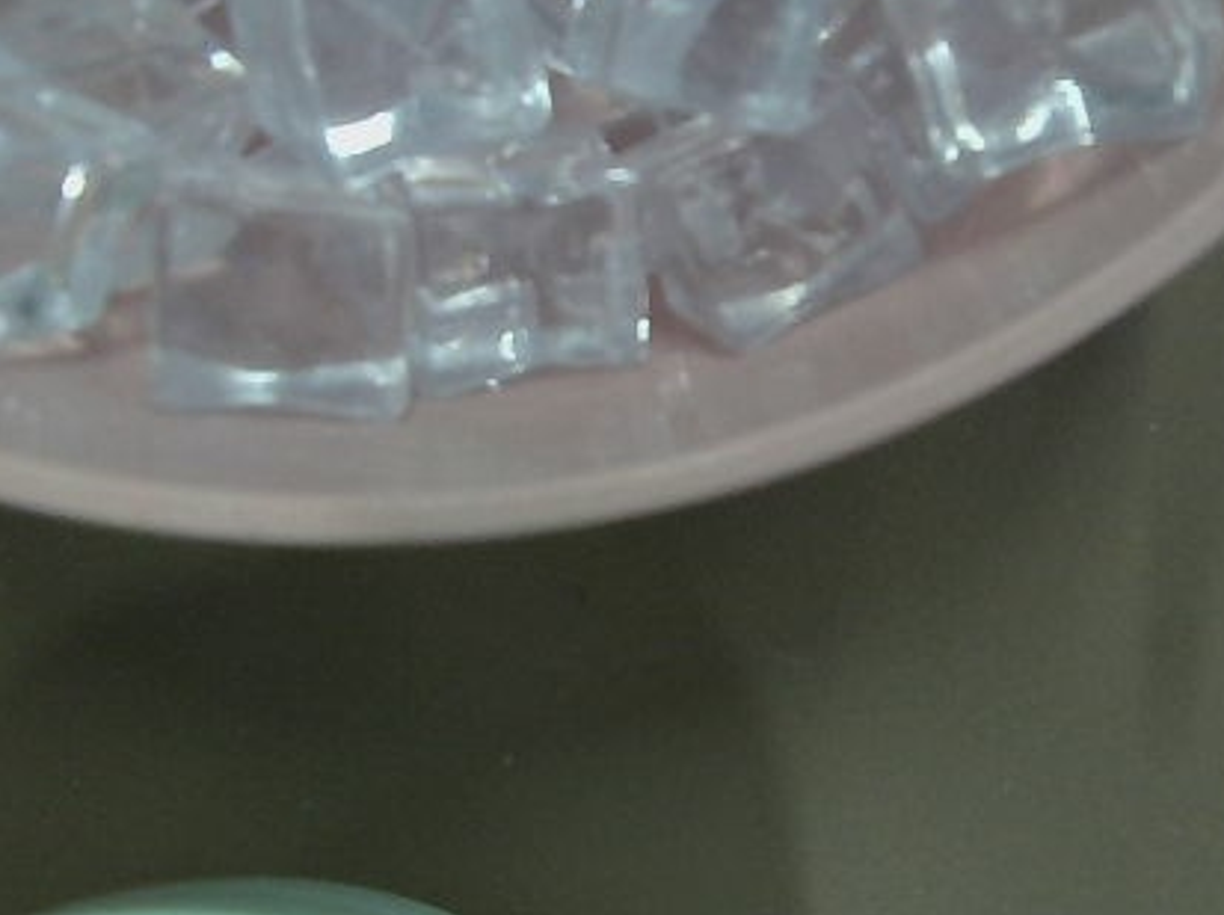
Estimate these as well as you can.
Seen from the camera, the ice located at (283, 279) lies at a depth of 12.7 cm.
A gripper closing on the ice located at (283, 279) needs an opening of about 2.2 cm.
